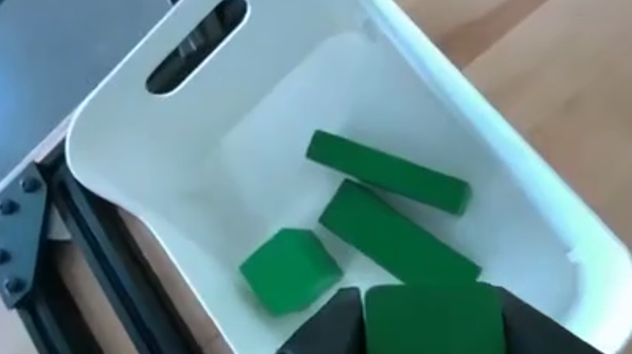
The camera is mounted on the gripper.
<question>Which is the narrower of the two in the real world, the green block at <434, 329> or the cube at <290, 272>?
Options: the green block | the cube</question>
<answer>the green block</answer>
<question>To get to the cube at <290, 272> in this view, which way must the green block at <434, 329> slide, left or right?
Options: left | right</question>
<answer>left</answer>
<question>To bring the cube at <290, 272> to the white tray at <563, 260>, should the robot move it toward the left or the right side of the image?
Options: right | left</question>
<answer>right</answer>
<question>Imagine the robot picked up the white tray at <563, 260> and placed it at the green block at <434, 329>. Would it have moved the object closer to the camera or farther from the camera?
Options: farther | closer</question>
<answer>closer</answer>
<question>With the camera as the reference point, is the green block at <434, 329> closer or farther than the cube at <290, 272>?
Options: closer | farther</question>
<answer>closer</answer>
